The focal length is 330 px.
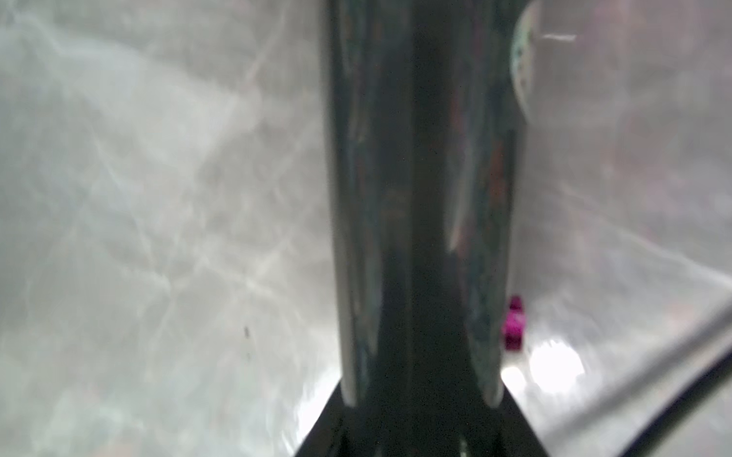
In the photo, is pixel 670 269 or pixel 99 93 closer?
pixel 670 269

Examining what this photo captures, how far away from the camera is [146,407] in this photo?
0.463ft

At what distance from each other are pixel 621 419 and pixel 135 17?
0.604 ft

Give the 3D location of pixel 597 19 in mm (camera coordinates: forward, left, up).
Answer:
(71, -58, 48)

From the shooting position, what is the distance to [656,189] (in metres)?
0.08

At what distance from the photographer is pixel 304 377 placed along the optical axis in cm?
12.1

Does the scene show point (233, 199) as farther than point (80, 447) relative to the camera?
No

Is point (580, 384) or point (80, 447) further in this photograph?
point (80, 447)

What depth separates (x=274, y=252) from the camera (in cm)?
11.1

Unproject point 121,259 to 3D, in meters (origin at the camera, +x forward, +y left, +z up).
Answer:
(0.125, 0.081, -0.009)

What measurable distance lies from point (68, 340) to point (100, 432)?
0.122ft

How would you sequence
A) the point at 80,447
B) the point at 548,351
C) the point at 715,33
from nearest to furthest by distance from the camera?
the point at 715,33 < the point at 548,351 < the point at 80,447

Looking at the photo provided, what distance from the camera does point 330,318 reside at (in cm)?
11.2

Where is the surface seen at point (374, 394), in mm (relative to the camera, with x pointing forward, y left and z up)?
(65, -2, -29)

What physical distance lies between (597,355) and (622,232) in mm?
36

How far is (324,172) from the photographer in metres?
0.10

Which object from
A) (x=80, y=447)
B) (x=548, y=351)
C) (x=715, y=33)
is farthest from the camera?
(x=80, y=447)

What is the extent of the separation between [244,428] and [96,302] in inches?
2.63

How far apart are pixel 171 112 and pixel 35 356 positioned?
0.11 metres

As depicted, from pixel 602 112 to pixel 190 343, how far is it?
5.80 inches

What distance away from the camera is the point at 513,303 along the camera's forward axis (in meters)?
0.09

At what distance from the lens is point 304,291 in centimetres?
11.2

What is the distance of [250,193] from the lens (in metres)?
0.11
